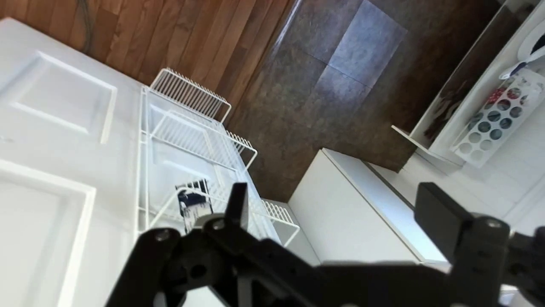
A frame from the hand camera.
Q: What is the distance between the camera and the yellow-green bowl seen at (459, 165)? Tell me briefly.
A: I can't see the yellow-green bowl here.
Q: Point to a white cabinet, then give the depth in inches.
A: (353, 212), 49.6 inches
